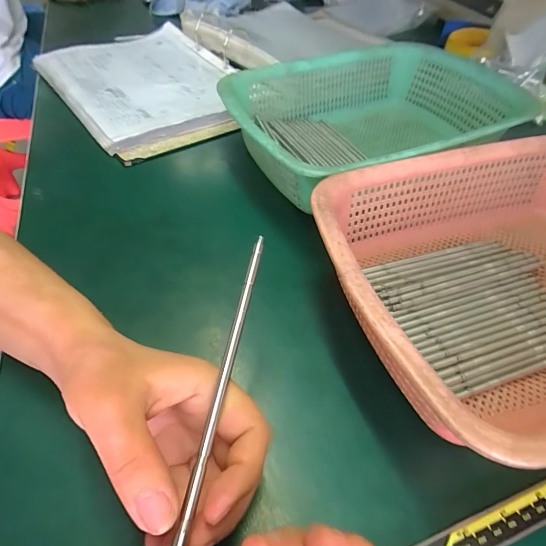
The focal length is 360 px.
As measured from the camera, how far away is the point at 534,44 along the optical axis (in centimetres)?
52.0

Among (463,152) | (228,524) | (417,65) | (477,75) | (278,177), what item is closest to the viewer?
(228,524)

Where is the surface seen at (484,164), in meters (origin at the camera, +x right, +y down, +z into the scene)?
(0.187, -0.096, 0.313)

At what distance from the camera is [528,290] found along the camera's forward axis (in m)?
0.288

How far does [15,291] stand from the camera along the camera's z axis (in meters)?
0.216

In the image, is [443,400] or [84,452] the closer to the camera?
[443,400]

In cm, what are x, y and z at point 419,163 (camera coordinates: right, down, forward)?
(12.4, -9.2, 29.8)

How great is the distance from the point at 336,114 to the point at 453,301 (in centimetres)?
32.1

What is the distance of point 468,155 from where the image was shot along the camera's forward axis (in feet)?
1.004

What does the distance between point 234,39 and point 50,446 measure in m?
0.576

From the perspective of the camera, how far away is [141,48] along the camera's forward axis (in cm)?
58.5

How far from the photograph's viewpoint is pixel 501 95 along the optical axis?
0.390 m

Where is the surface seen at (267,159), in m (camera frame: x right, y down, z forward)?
(-0.005, -0.111, 0.350)

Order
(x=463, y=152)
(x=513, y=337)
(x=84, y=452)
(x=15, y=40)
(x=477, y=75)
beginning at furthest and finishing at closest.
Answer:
(x=15, y=40) → (x=477, y=75) → (x=463, y=152) → (x=513, y=337) → (x=84, y=452)

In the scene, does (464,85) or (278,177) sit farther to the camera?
(464,85)

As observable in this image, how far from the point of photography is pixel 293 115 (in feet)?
1.536

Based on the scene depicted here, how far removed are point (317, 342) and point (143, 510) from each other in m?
0.161

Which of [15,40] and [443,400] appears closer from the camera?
[443,400]

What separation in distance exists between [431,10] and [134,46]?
58.3 cm

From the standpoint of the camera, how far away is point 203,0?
0.730 meters

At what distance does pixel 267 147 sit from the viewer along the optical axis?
309 mm

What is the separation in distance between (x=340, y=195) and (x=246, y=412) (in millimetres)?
178
